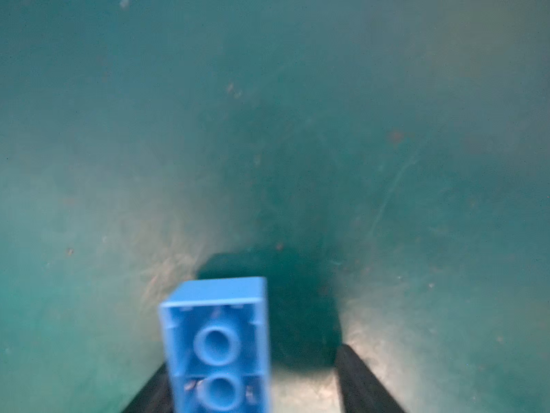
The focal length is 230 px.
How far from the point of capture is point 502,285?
0.10 metres

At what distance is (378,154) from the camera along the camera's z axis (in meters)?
0.09

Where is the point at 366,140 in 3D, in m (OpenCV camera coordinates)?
(0.033, -0.022, 0.090)

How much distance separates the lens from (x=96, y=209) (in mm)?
88

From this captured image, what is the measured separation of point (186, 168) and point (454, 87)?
10.0 cm

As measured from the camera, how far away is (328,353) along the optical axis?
95mm

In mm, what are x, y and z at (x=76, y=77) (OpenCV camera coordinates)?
(-76, -46, 85)

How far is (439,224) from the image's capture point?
0.09 m

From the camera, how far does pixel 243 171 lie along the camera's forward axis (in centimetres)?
8.9

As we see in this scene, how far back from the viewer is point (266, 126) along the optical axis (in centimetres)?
8.8

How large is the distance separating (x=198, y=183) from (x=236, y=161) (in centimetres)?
1.7

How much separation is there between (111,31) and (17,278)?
103mm

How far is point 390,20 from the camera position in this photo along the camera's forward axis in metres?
0.09

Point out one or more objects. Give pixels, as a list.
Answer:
- blue brick [217,343]
